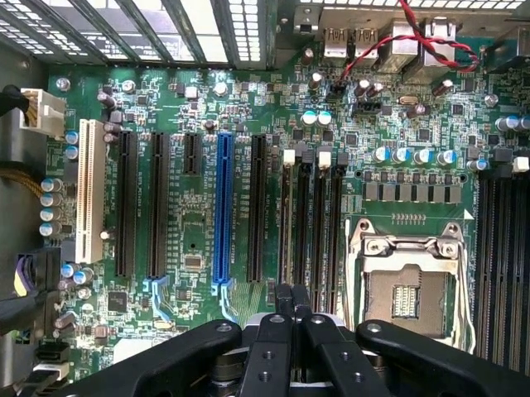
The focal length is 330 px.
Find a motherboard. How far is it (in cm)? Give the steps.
Location: (216, 186)
Endpoints: (48, 222), (478, 191)
Size in the image = √((478 - 48)² + (222 - 191)²) = 431 px
Real size ≈ 27.0 cm
Depth = focal length × real size / size in the image = 330 × 27.0 / 431 = 20.7 cm
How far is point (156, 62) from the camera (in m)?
0.199
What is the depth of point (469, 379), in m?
0.076
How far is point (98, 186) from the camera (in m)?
0.197
